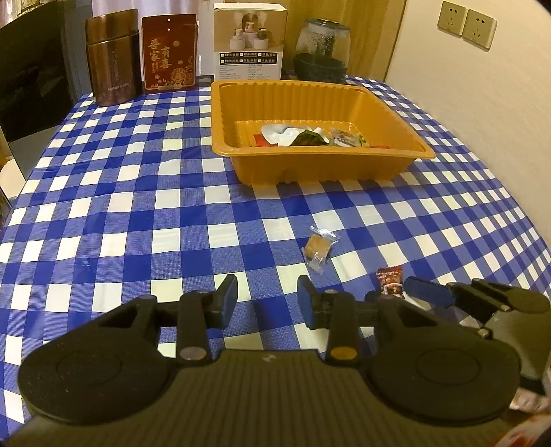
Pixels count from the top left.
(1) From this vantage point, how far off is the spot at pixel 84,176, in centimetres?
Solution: 27.4 cm.
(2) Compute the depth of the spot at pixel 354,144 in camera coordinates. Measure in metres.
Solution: 0.311 m.
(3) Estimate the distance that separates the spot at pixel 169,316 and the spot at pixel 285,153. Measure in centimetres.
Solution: 18.6 cm.
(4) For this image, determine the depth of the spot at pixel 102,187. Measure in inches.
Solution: 10.5 in.
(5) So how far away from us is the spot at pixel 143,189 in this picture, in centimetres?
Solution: 27.1 cm.
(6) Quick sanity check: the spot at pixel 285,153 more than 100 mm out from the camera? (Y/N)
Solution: Y.
